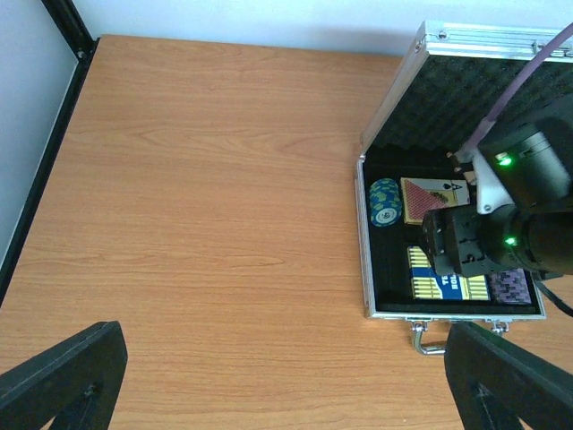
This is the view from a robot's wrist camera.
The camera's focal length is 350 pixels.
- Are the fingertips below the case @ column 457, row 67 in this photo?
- Yes.
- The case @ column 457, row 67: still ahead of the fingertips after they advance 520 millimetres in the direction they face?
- No.
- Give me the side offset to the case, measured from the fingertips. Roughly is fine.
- 146 millimetres right.
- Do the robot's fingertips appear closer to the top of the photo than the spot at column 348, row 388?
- Yes.
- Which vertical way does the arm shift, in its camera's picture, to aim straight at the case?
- Up.
